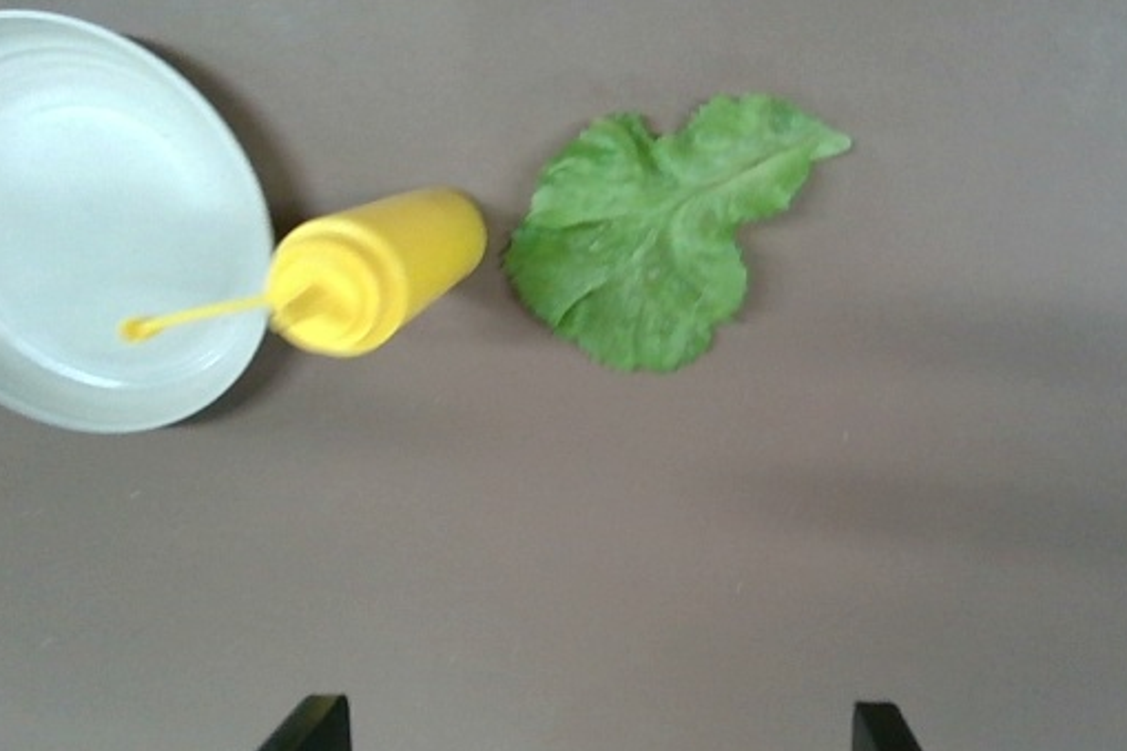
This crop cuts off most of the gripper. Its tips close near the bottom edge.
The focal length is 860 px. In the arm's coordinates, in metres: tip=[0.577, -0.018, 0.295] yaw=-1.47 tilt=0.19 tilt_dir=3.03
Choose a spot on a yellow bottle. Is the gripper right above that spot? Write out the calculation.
Yellow bottle: at (373, 269)
Where the gripper would land: (660, 362)
Gap right in the image ≈ -0.091 m
Gap up in the image ≈ 0.065 m
Image right, in the arm's axes = (cos(yaw), sin(yaw)) = (cos(-1.47), sin(-1.47)) = (0.101, -0.995)
Image up, in the arm's axes = (-sin(yaw), cos(yaw)) = (0.995, 0.101)
Move = gap right × image right + gap up × image up = -0.091 × (0.101, -0.995) + 0.065 × (0.995, 0.101) = (0.055, 0.097) m
Target = tip + move = (0.577, -0.018) + (0.055, 0.097) = (0.632, 0.079) m
Distance to move = √(0.055² + 0.097²) = 0.112 m
Lined up (within 0.02 m)? 0.112 ≥ 0.02, so no
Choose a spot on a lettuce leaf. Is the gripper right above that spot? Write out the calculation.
Lettuce leaf: at (656, 229)
Where the gripper would land: (660, 362)
Gap right in the image ≈ 0.000 m
Gap up in the image ≈ 0.066 m
Image right, in the arm's axes = (cos(yaw), sin(yaw)) = (cos(-1.47), sin(-1.47)) = (0.101, -0.995)
Image up, in the arm's axes = (-sin(yaw), cos(yaw)) = (0.995, 0.101)
Move = gap right × image right + gap up × image up = 0.000 × (0.101, -0.995) + 0.066 × (0.995, 0.101) = (0.066, 0.007) m
Target = tip + move = (0.577, -0.018) + (0.066, 0.007) = (0.643, -0.011) m
Distance to move = √(0.066² + 0.007²) = 0.066 m
Lined up (within 0.02 m)? 0.066 ≥ 0.02, so no
